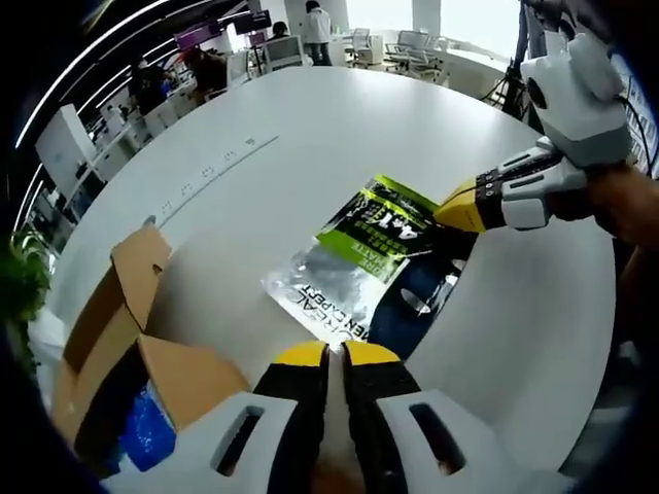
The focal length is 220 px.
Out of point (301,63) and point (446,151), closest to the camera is point (446,151).
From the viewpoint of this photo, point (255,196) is 226 millimeters away.
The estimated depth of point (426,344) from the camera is 130 millimeters.
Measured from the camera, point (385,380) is 67 millimeters away.
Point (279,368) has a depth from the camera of 75 millimeters.
